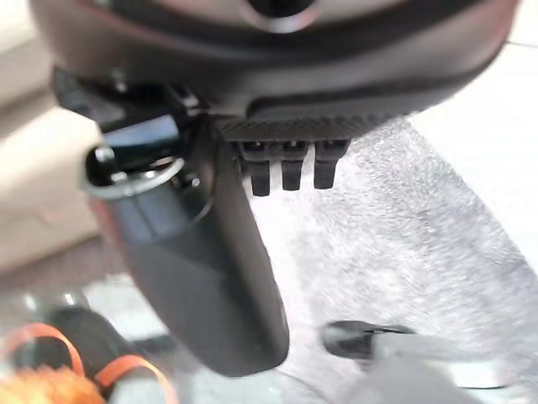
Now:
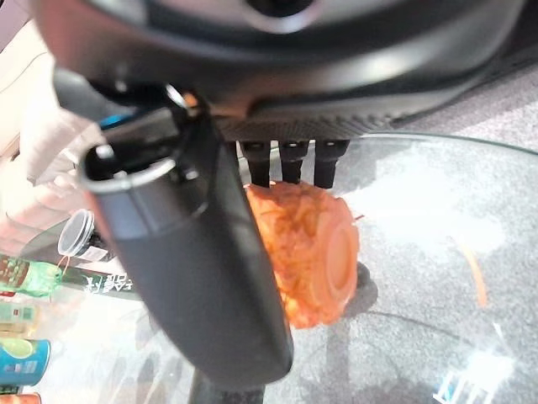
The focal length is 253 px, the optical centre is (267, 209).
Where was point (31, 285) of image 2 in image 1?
out of view
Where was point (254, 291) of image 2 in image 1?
on the gripper
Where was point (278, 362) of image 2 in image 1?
on the gripper
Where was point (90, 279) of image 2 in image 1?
out of view
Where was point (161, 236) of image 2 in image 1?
on the gripper
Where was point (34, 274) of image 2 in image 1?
out of view
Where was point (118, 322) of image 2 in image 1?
out of view
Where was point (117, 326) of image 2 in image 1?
out of view
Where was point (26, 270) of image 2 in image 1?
out of view
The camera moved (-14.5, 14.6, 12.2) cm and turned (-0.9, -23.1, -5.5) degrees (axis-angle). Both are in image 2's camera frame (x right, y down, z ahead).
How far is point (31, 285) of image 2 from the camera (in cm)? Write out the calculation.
In image 1: out of view, so can't triangulate
Depth ~ 39.3 cm
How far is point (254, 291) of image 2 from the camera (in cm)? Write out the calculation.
In image 1: it moves with the camera, so can't triangulate
Depth ~ 6.0 cm
